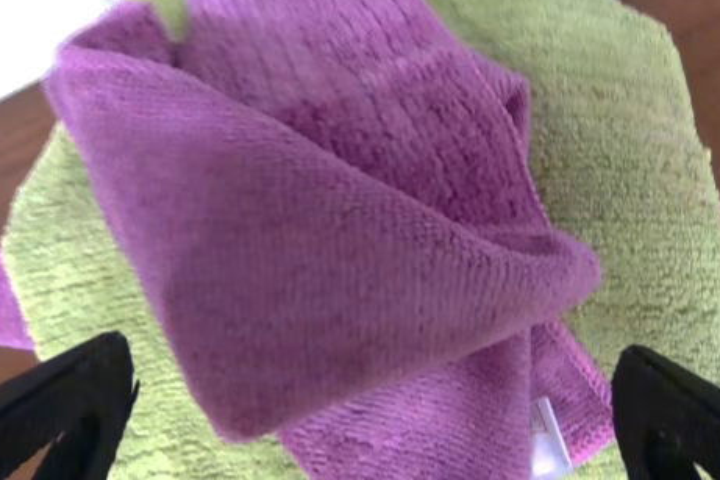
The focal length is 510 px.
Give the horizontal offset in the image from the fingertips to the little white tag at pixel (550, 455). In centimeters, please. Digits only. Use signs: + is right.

+5.2

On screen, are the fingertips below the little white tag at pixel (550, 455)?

no

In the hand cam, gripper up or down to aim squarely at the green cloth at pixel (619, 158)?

up

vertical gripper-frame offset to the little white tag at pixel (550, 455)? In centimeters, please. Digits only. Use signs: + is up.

-5.7

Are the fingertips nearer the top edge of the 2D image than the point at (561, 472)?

yes

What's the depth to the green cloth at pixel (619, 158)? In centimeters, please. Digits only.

14.6

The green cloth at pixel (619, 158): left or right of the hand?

right

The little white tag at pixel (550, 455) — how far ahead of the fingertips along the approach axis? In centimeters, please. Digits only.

3.0

